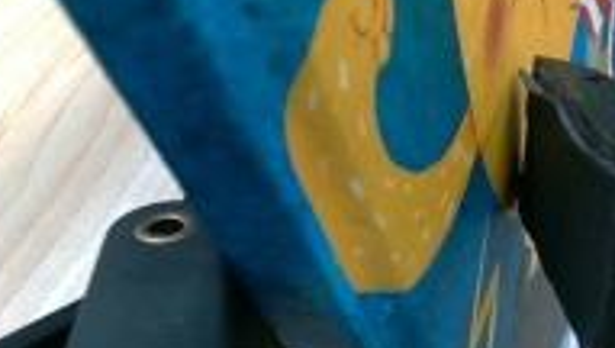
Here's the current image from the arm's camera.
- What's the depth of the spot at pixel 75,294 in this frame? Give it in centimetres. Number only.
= 20.1
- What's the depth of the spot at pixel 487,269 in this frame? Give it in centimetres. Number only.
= 9.1
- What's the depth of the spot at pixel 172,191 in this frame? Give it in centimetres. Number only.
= 22.2
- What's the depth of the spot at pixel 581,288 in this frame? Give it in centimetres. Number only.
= 7.9
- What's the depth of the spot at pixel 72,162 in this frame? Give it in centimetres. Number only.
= 23.6
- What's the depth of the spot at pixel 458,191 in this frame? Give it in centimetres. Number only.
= 7.9
